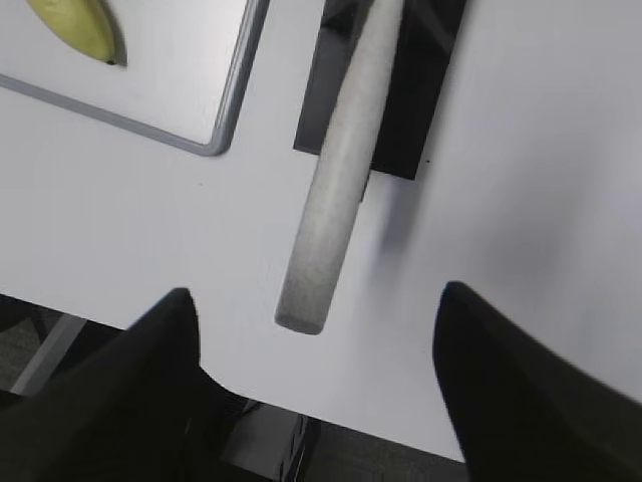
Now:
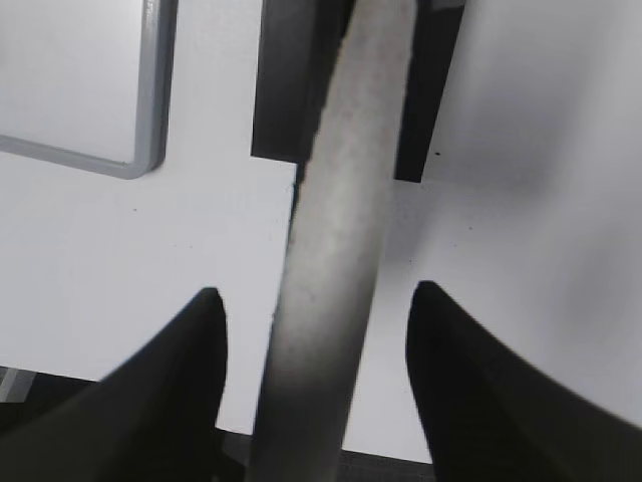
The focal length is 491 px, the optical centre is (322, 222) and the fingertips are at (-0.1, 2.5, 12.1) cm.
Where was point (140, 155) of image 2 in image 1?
[215, 139]
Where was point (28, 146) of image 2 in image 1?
[137, 124]
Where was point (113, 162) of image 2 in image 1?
[195, 142]
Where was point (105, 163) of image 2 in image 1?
[189, 142]
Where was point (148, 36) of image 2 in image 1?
[235, 65]
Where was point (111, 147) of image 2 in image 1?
[196, 131]
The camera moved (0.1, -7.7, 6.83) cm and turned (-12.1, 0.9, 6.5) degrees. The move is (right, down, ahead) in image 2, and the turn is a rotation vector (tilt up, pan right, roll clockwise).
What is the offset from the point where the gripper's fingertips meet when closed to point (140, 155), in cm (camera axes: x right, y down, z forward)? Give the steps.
In image 1: (215, 139)
Lens distortion: small
Corrected for the turn = (215, 139) rotated by (12.1, -0.9, -6.5) degrees = (185, 41)
Shift in y = 41 - 155 = -114 px
Pixels from centre = 41 - 222 = -181 px
Depth = (focal length * move down - pixels from centre * move ahead) / shift = (491 * (-7.7) - (-181) * 6.83) / (-114) = (-3780.7 - (-1236.23)) / (-114) = -2544.47 / (-114) = 22.3 cm
Right of the camera = (x - centre x) * depth / focal length = (140 - 322) * 22.3 / 491 = -8.3 cm
Down from the camera = (y - centre y) * depth / focal length = (155 - 222) * 22.3 / 491 = -3.0 cm
Offset = (right, down, depth) - fingertips = (-8.3, -3.0, 22.3) - (-0.1, 2.5, 12.1) = (-8.2, -5.5, 10.2) cm
Between the fingers? no
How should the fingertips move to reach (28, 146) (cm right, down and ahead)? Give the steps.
In image 1: (137, 124)
Lens distortion: small
Corrected for the turn = (137, 124) rotated by (12.1, -0.9, -6.5) degrees = (99, 33)
Shift in y = 33 - 146 = -113 px
Pixels from centre = 33 - 222 = -189 px
Depth = (focal length * move down - pixels from centre * move ahead) / shift = (491 * (-7.7) - (-189) * 6.83) / (-113) = (-3780.7 - (-1290.87)) / (-113) = -2489.83 / (-113) = 22.0 cm
Right of the camera ≈ -13.0 cm
Down from the camera ≈ -3.4 cm
Offset = (right, down, depth) - fingertips = (-13.0, -3.4, 22.0) - (-0.1, 2.5, 12.1) = (-12.9, -5.9, 9.9) cm
Between the fingers? no
